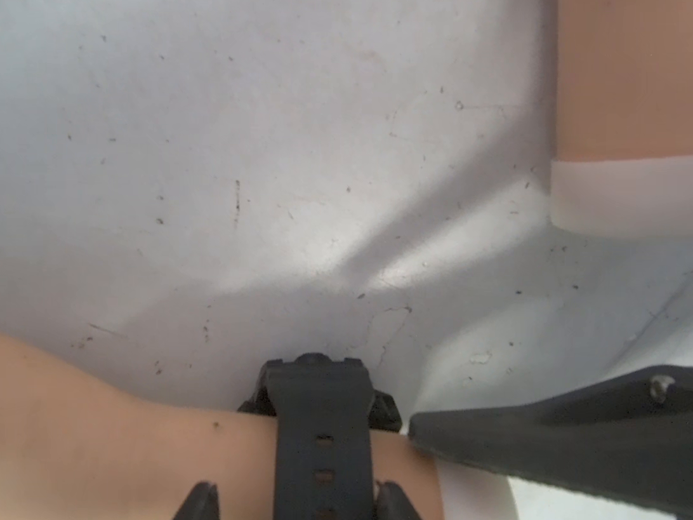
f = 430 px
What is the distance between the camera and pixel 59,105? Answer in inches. About 4 in.
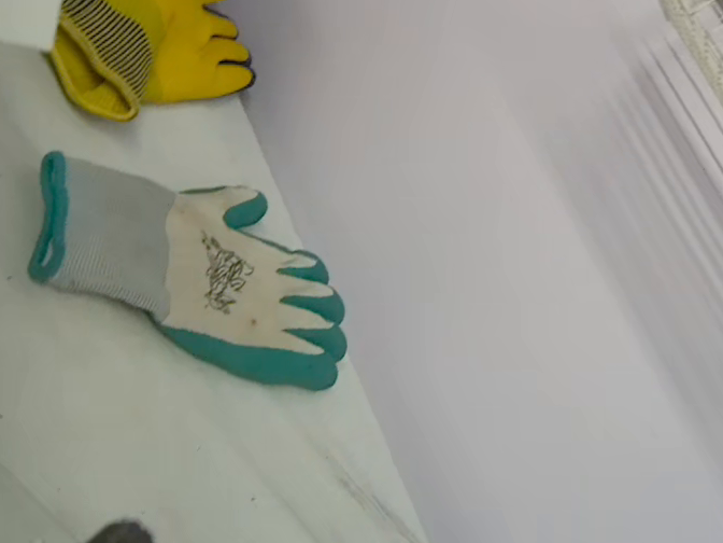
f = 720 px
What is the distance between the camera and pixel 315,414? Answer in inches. About 20 in.
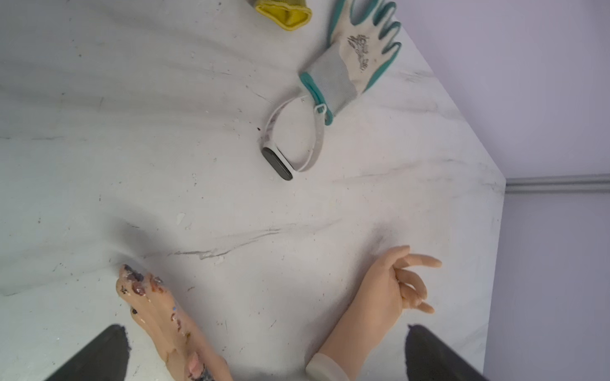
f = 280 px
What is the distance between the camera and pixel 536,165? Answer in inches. About 30 in.
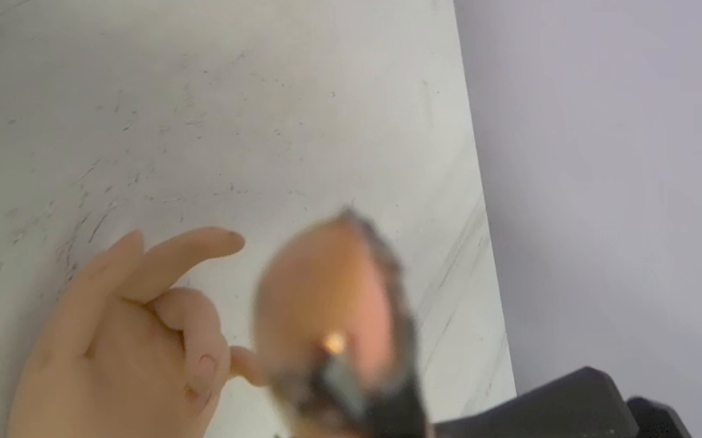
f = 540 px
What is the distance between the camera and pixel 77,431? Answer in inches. About 8 in.
